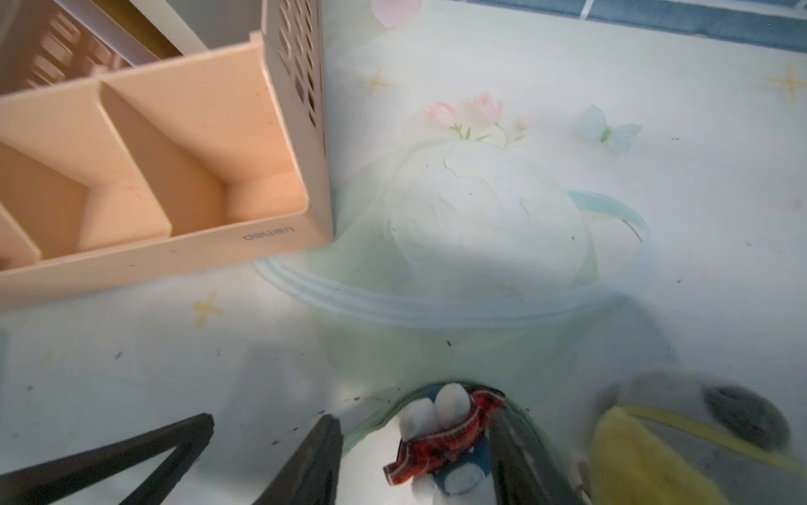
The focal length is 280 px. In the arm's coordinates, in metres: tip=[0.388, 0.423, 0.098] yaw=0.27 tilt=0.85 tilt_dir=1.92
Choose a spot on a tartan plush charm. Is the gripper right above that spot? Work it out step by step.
Tartan plush charm: pixel (433, 451)
Going straight down, the gripper lands at: (416, 413)
Error right in the picture ≈ 0.008 m
Error up in the picture ≈ -0.014 m
Picture right, in the arm's axes = (cos(yaw), sin(yaw)) = (cos(0.27), sin(0.27)) = (0.964, 0.267)
Picture up, in the arm's axes = (-sin(yaw), cos(yaw)) = (-0.267, 0.964)
Move = error right × picture right + error up × picture up = 0.008 × (0.964, 0.267) + (-0.014) × (-0.267, 0.964) = (0.011, -0.011) m
Target = tip + move = (0.388, 0.423) + (0.011, -0.011) = (0.399, 0.412) m
Length of the move = √(0.011² + (-0.011)²) = 0.016 m
Lined up (within 0.02 m)? 0.016 < 0.02, so yes
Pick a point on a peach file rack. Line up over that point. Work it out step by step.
Peach file rack: pixel (164, 167)
Going straight down, the gripper lands at: (416, 413)
Error right in the picture ≈ -0.139 m
Error up in the picture ≈ 0.116 m
Picture right, in the arm's axes = (cos(yaw), sin(yaw)) = (cos(0.27), sin(0.27)) = (0.964, 0.267)
Picture up, in the arm's axes = (-sin(yaw), cos(yaw)) = (-0.267, 0.964)
Move = error right × picture right + error up × picture up = -0.139 × (0.964, 0.267) + 0.116 × (-0.267, 0.964) = (-0.165, 0.075) m
Target = tip + move = (0.388, 0.423) + (-0.165, 0.075) = (0.223, 0.498) m
Length of the move = √((-0.165)² + 0.075²) = 0.181 m
Lined up before the move (within 0.02 m)? 0.181 ≥ 0.02, so no
